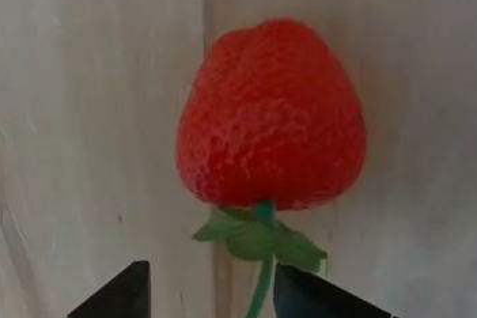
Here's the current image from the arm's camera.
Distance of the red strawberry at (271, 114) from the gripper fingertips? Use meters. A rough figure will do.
Approximately 0.05 m.
